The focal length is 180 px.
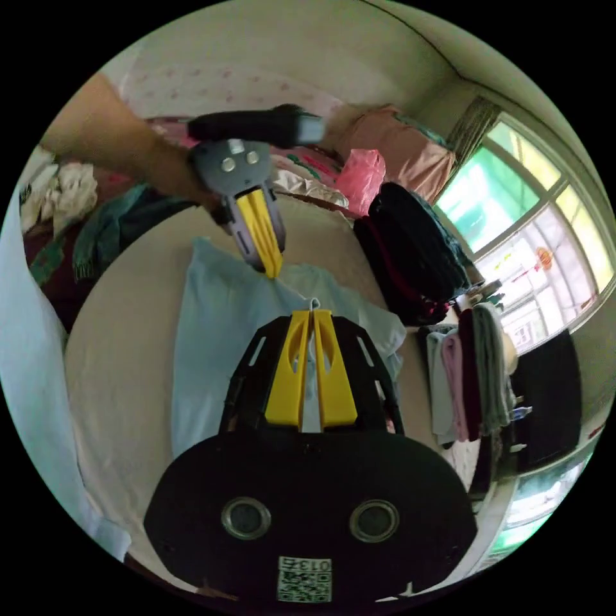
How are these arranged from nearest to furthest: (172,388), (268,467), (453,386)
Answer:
(268,467) < (172,388) < (453,386)

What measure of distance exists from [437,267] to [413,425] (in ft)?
1.135

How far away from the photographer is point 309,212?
445 millimetres

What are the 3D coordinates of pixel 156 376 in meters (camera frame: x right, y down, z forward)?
(-0.172, 0.073, 0.152)

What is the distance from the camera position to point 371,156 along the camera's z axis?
585 mm

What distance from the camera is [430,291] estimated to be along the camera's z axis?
13.82 inches

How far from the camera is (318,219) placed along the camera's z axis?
445mm

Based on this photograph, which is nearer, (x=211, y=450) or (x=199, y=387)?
(x=211, y=450)

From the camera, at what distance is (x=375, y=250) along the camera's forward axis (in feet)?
1.483

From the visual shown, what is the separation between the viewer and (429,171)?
103.6cm

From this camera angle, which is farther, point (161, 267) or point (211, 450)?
point (161, 267)

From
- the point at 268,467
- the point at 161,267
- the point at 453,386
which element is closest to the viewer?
the point at 268,467

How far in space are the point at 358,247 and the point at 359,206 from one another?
1.270 feet

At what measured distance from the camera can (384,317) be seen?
0.351 m

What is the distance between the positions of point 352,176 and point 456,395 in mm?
911

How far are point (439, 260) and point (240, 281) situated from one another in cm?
40.0

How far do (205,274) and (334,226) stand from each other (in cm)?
37.5

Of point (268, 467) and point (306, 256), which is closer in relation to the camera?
point (268, 467)

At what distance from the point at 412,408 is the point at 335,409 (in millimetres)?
378

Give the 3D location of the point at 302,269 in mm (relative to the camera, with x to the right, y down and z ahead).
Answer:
(-12, -77, 325)

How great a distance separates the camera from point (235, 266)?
0.260 metres

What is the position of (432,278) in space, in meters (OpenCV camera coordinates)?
(0.276, -0.075, 0.339)

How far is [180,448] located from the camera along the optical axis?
0.129 m
